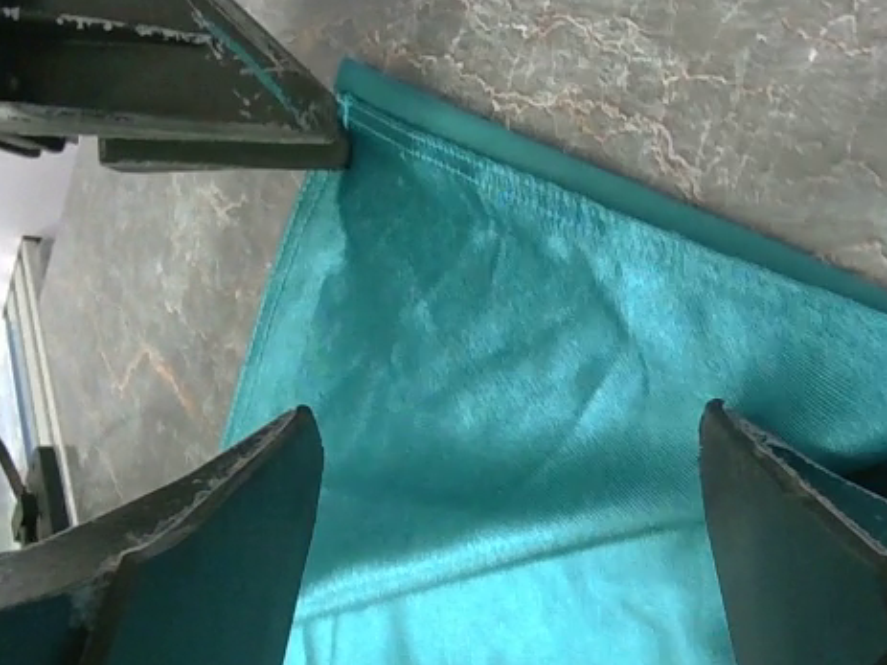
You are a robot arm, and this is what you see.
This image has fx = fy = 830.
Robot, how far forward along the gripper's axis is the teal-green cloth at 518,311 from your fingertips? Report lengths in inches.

1.9

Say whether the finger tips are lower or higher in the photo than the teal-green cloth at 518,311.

Lower.

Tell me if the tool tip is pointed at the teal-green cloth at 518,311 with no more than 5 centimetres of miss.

Yep.

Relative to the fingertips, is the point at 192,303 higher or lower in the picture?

Higher.

